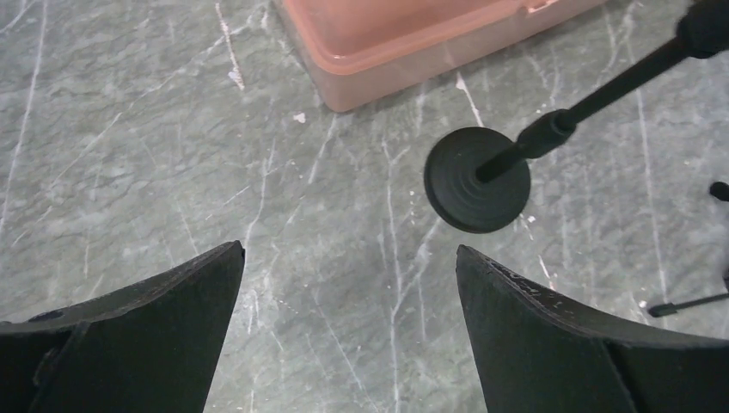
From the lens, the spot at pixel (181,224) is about 348 millimeters away.
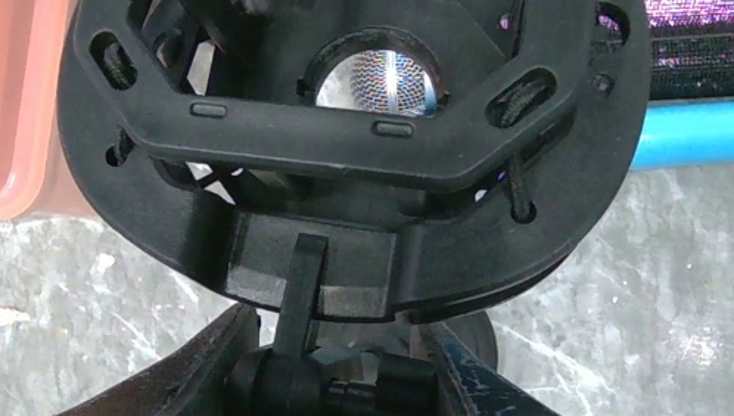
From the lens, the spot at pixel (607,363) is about 354 millimeters away.
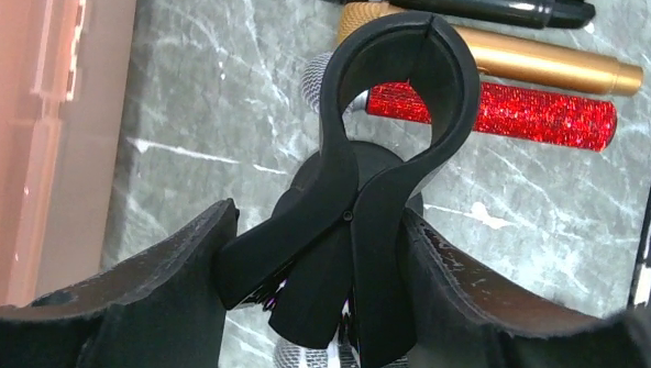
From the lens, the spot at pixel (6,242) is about 287 millimeters away.
